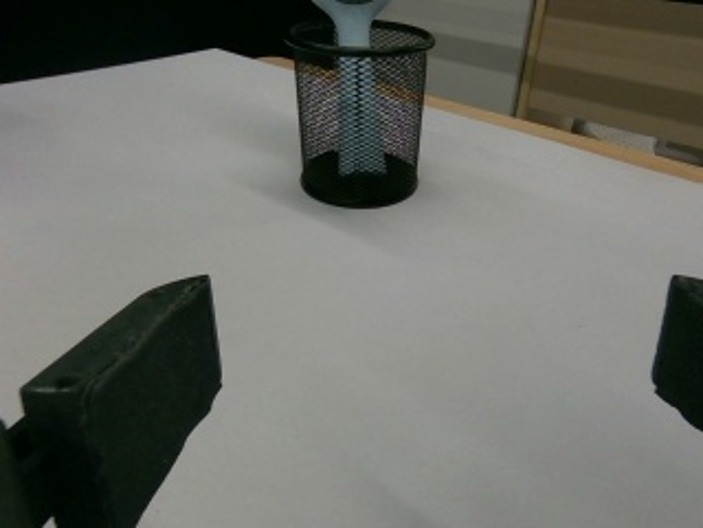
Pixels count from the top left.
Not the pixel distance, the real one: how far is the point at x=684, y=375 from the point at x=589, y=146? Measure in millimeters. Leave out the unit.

436

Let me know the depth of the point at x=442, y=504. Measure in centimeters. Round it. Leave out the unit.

15

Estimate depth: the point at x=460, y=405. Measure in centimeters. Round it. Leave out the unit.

18

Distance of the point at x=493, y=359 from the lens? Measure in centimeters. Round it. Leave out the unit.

20

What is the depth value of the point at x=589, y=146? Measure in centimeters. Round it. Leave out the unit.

45

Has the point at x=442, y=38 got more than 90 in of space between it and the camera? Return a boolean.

false

